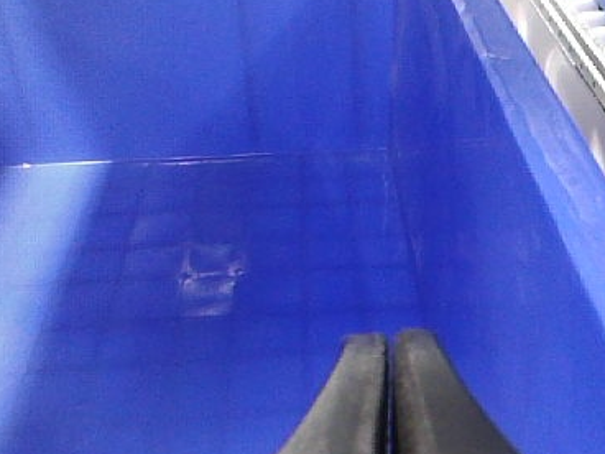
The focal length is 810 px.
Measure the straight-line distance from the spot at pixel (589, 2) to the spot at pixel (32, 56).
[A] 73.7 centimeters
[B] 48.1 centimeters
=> B
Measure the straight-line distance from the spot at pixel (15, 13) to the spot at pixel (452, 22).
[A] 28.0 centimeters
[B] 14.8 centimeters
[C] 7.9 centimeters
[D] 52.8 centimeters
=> A
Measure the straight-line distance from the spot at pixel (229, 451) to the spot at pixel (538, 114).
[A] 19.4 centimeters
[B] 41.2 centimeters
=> A
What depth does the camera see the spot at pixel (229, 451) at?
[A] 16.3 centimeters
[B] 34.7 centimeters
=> B
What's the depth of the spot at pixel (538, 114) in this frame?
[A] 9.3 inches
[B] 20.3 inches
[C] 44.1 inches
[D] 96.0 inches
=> A
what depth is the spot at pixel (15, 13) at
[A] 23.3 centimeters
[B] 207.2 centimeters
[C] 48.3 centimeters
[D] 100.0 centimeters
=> C
